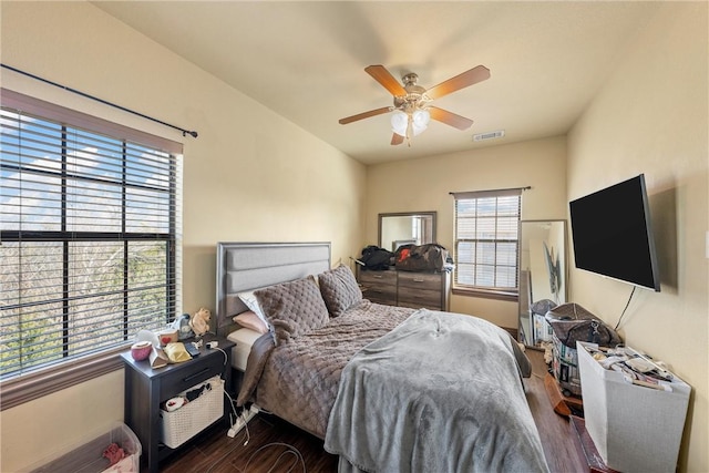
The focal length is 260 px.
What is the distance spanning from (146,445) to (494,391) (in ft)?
6.55

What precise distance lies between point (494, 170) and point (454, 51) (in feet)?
7.58

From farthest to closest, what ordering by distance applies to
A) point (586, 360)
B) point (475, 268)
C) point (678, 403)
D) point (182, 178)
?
point (475, 268)
point (182, 178)
point (586, 360)
point (678, 403)

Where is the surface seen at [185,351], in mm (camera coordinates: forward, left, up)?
(1658, 1093, -746)

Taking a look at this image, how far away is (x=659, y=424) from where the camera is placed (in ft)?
4.29

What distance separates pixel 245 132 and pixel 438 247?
2829 millimetres

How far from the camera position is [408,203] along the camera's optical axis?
171 inches

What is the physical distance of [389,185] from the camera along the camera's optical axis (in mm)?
4516

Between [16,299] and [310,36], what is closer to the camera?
[16,299]

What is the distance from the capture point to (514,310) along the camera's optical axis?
11.7 ft

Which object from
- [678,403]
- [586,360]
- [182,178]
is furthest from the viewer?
[182,178]

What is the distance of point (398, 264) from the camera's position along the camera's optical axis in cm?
382

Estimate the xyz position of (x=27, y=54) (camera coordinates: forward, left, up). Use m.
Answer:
(1.33, 1.71, 0.95)

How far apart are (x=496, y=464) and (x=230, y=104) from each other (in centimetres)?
306

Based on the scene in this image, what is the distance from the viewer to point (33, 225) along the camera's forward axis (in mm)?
1372

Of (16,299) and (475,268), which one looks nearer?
(16,299)

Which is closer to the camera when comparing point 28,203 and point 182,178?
point 28,203

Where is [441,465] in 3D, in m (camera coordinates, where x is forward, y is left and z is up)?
(1.20, -0.41, -1.07)

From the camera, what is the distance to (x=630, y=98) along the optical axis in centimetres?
185

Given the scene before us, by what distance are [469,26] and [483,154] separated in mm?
2467

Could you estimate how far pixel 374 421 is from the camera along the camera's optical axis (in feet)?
4.48

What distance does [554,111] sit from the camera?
2715mm

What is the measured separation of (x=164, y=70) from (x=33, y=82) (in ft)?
2.39
